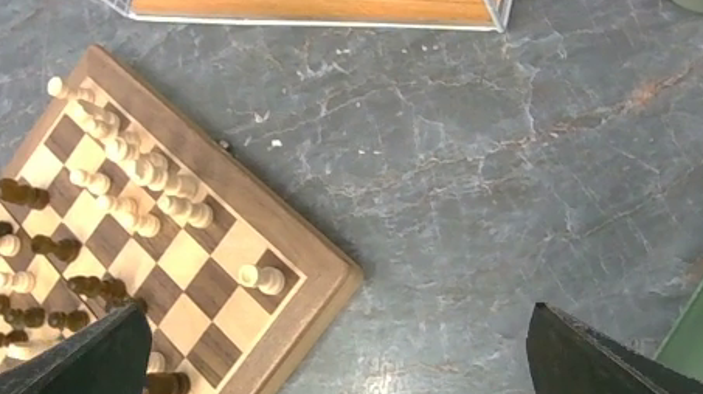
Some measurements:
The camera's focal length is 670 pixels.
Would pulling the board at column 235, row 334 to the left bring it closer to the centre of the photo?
no
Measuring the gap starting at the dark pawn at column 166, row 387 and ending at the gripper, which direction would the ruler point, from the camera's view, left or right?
right
